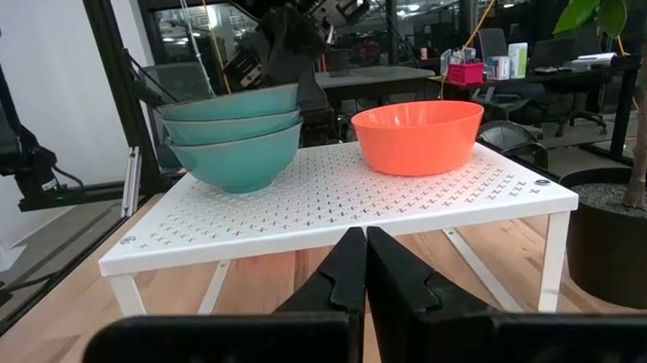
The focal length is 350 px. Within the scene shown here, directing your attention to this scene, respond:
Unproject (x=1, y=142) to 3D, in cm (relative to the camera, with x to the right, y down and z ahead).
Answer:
(-66.9, -8.2, 72.7)

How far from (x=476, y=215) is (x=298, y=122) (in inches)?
6.55

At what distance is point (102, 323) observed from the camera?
38.1 centimetres

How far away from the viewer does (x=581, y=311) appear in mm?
309

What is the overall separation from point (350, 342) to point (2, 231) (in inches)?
138.25

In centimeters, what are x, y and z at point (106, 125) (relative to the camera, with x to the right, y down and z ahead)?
(-201.3, -52.3, 322.3)

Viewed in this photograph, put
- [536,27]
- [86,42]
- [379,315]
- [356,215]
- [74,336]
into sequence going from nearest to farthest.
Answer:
[379,315], [356,215], [74,336], [86,42], [536,27]

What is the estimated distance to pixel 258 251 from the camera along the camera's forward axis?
0.232 meters

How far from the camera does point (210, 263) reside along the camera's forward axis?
0.480 m

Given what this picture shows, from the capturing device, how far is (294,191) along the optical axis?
0.309 m

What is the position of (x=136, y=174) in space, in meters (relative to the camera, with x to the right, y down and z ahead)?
(-0.395, -0.016, 0.738)

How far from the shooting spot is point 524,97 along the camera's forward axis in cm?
348.4

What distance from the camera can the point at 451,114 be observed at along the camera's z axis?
0.341 meters

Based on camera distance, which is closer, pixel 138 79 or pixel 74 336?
pixel 74 336

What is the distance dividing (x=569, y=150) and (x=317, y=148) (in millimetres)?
3919

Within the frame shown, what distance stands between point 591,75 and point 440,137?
10.536 feet

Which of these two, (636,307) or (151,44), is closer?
(636,307)

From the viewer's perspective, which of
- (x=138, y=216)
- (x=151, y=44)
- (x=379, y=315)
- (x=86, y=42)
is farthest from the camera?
(x=151, y=44)

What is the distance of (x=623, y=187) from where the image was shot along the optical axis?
0.344 m

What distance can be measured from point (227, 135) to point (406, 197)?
14.6 centimetres

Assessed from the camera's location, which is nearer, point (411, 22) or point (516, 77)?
point (516, 77)

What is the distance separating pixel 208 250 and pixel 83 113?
3.492 m

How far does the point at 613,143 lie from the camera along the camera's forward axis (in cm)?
312.9
